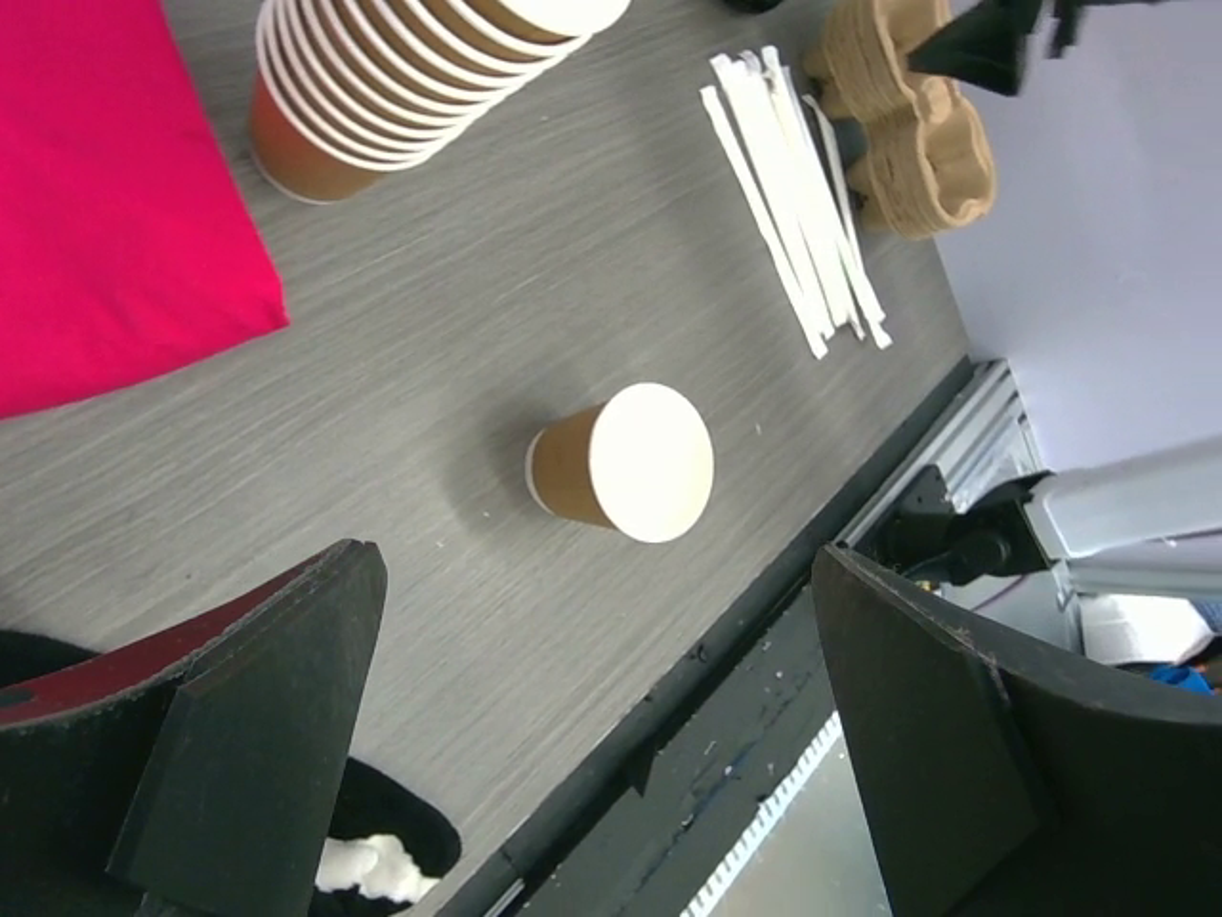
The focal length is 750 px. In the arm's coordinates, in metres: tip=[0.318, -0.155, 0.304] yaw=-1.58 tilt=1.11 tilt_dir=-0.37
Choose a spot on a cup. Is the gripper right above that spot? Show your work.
Cup: pixel (625, 467)
Going straight down, the gripper lands at: (274, 551)
Gap right in the picture ≈ 0.156 m
Gap up in the picture ≈ 0.046 m
Picture right, in the arm's axes = (cos(yaw), sin(yaw)) = (cos(-1.58), sin(-1.58)) = (-0.009, -1.000)
Picture up, in the arm's axes = (-sin(yaw), cos(yaw)) = (1.000, -0.009)
Move = gap right × picture right + gap up × picture up = 0.156 × (-0.009, -1.000) + 0.046 × (1.000, -0.009) = (0.045, -0.156) m
New position = tip + move = (0.318, -0.155) + (0.045, -0.156) = (0.363, -0.311) m
Distance to move = √(0.045² + (-0.156)²) = 0.162 m
Lined up (within 0.02 m)? 0.162 ≥ 0.02, so no
